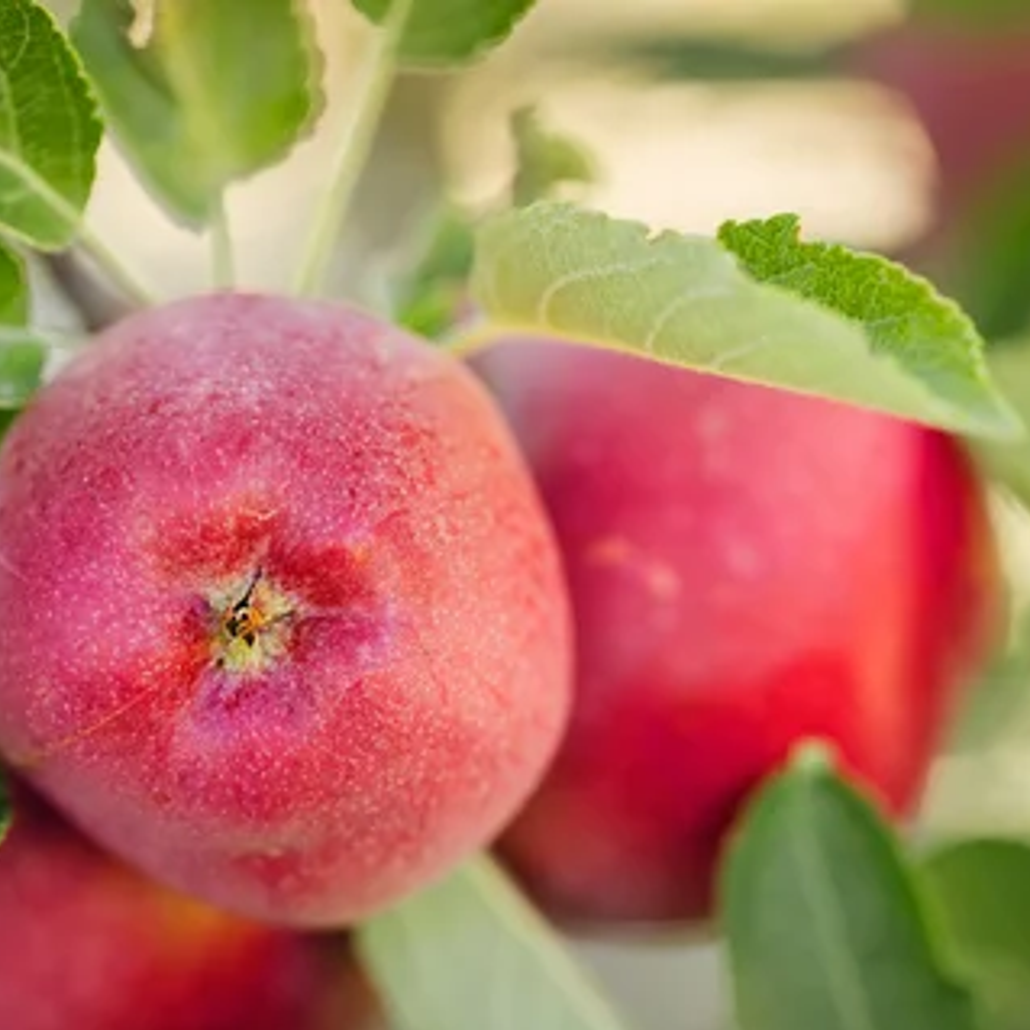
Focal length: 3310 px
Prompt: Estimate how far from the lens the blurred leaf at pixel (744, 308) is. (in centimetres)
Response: 34.9

